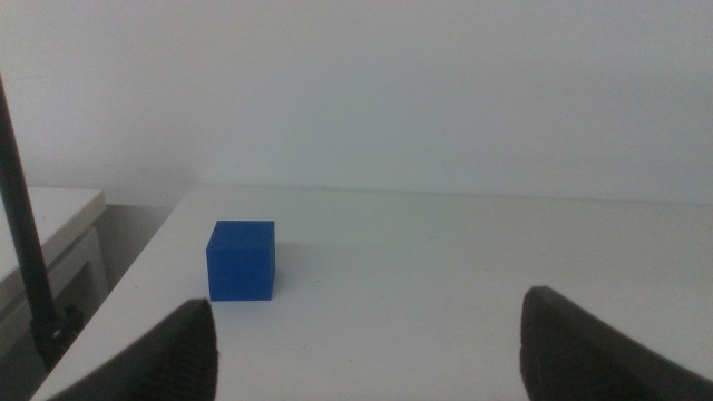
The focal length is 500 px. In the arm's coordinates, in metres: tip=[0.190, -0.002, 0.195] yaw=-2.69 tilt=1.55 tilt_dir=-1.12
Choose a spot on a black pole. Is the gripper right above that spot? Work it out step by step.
Black pole: at (25, 238)
Where the gripper would land: below the image
Error right in the image ≈ -0.287 m
Error up in the image ≈ 0.299 m
Image right, in the arm's axes = (cos(yaw), sin(yaw)) = (cos(-2.69), sin(-2.69)) = (-0.900, -0.436)
Image up, in the arm's axes = (-sin(yaw), cos(yaw)) = (0.436, -0.900)
Move = error right × image right + error up × image up = -0.287 × (-0.900, -0.436) + 0.299 × (0.436, -0.900) = (0.389, -0.144) m
Goal = tip + move = (0.190, -0.002) + (0.389, -0.144) = (0.579, -0.146) m
Length of the move = √(0.389² + (-0.144)²) = 0.415 m
Lined up (within 0.02 m)? 0.415 ≥ 0.02, so no
